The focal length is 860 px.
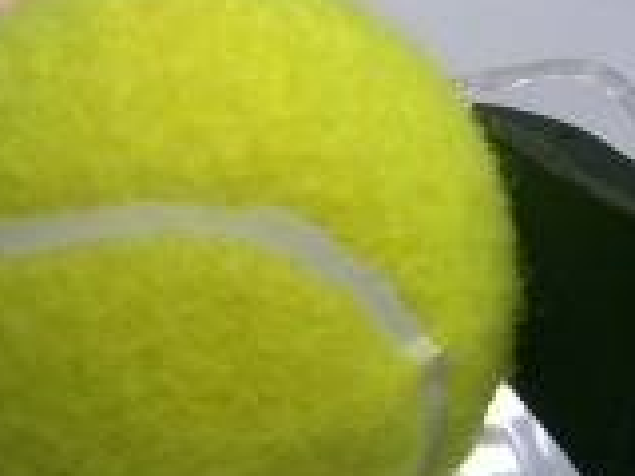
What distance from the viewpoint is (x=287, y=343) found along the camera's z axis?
2.99 inches

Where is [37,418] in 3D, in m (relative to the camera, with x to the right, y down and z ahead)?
(-0.025, 0.016, 0.075)

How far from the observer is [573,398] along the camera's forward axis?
0.10 m

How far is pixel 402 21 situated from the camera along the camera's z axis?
0.29m

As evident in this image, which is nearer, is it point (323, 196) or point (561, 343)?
point (323, 196)

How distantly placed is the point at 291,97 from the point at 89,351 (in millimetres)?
29

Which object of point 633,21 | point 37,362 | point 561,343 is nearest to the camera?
point 37,362

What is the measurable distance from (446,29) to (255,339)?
9.29 inches

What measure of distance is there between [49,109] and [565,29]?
0.26 metres

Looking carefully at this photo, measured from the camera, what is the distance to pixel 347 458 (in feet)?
0.26

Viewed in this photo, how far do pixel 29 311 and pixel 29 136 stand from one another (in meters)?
0.02

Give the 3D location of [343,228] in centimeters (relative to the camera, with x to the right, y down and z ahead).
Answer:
(0.2, -0.1, 7.8)

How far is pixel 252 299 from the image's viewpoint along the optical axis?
0.07m

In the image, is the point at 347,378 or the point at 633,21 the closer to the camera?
the point at 347,378

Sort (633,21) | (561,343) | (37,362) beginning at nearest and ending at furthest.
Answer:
(37,362) → (561,343) → (633,21)

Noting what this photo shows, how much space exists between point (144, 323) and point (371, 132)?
2.7 cm

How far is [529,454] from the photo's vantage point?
220 mm

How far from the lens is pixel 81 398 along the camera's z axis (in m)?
0.07

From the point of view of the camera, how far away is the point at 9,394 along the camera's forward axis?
0.246 feet

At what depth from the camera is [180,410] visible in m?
0.07

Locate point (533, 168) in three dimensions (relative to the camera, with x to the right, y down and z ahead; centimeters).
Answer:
(2.2, -0.8, 10.2)
